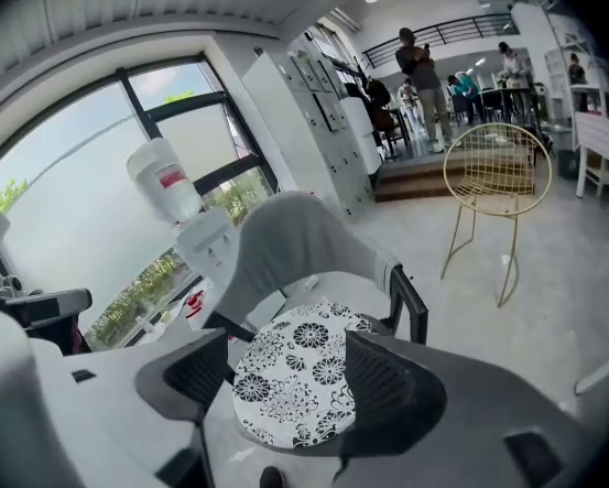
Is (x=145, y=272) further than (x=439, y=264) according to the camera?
Yes

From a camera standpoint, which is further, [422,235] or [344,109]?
[344,109]

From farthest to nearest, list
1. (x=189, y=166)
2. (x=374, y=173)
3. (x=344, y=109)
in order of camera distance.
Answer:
(x=374, y=173), (x=344, y=109), (x=189, y=166)

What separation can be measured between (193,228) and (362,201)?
5.515 feet

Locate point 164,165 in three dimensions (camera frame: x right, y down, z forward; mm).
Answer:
(-669, -392, 609)

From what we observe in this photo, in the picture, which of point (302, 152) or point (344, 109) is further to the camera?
point (344, 109)

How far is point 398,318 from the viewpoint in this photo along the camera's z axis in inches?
14.49

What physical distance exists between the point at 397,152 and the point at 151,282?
3.676 m

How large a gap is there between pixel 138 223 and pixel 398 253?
6.521 ft

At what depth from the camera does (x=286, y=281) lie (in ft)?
1.726

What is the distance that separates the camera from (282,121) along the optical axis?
4.151 feet

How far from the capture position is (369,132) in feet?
6.176

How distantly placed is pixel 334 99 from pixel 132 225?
2.224m

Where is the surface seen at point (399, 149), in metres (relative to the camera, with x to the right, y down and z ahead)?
(1.702, -1.670, 2.581)

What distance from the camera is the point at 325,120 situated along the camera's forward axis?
1.342 meters

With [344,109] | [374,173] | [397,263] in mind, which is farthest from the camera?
[374,173]

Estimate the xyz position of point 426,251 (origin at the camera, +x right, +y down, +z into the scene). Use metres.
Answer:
(0.848, 0.048, 1.036)

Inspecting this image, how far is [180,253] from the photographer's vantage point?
734 millimetres

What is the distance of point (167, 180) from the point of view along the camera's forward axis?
0.629m

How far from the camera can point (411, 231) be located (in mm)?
1262

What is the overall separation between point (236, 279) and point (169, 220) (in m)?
0.589

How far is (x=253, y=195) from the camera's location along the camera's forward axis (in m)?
1.778

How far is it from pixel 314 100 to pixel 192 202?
1357 millimetres
